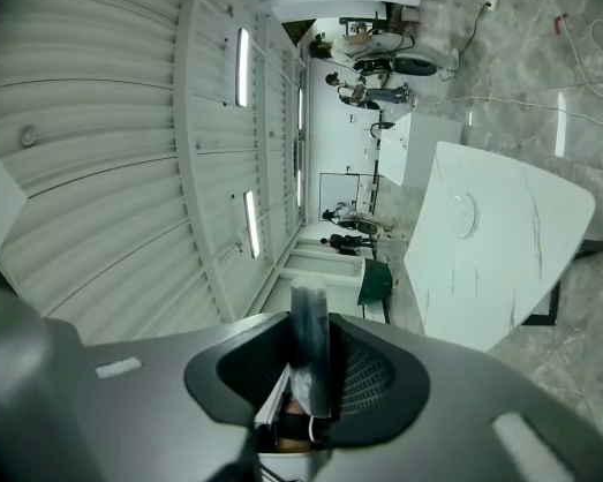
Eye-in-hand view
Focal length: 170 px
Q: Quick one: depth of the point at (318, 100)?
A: 468 cm.
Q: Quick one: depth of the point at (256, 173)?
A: 377 cm.
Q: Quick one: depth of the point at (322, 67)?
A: 407 cm.
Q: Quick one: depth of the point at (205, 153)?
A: 222 cm.
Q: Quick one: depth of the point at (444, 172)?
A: 64 cm.
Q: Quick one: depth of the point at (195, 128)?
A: 190 cm.
